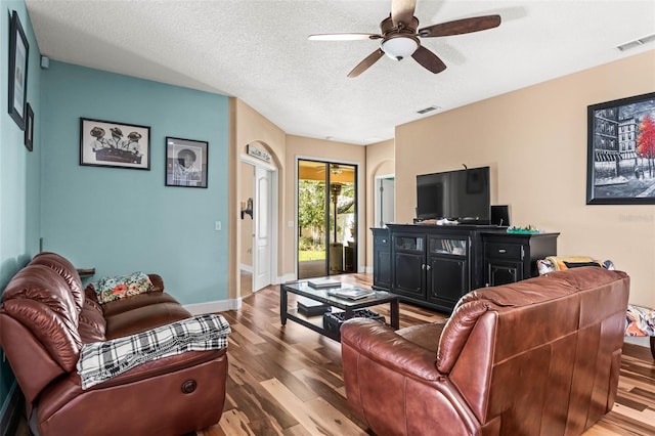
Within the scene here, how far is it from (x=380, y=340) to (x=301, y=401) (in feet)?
3.12

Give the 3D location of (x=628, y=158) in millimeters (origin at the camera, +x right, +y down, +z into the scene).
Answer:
(2875, -571, 3338)

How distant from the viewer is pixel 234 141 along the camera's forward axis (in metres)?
4.64

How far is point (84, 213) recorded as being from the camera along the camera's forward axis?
3707mm

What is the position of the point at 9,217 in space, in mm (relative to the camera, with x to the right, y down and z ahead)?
(-1957, -3, 2154)

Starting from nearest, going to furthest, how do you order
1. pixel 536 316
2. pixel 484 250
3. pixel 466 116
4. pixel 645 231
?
pixel 536 316 → pixel 645 231 → pixel 484 250 → pixel 466 116

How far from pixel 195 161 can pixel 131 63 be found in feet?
4.03

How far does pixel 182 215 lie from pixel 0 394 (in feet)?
8.62

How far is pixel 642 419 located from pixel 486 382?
1.68 metres

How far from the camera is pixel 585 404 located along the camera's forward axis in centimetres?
185

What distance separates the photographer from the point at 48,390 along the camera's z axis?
1.54 meters

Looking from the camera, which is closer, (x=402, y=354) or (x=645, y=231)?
(x=402, y=354)

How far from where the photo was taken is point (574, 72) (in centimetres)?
373

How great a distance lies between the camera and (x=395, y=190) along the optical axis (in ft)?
19.5

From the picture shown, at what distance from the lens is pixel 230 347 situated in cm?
330

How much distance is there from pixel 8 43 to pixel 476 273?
4.47 metres

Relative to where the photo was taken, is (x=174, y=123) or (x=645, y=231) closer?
(x=645, y=231)

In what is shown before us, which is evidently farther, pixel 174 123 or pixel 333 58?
pixel 174 123

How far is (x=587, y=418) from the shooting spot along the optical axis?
1.91 m

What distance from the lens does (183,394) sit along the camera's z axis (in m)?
1.80

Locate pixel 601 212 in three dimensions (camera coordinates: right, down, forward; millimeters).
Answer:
(2777, -57, 3549)

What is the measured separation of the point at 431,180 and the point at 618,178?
2155mm

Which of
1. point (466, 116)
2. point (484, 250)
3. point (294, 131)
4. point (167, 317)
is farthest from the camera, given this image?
point (294, 131)
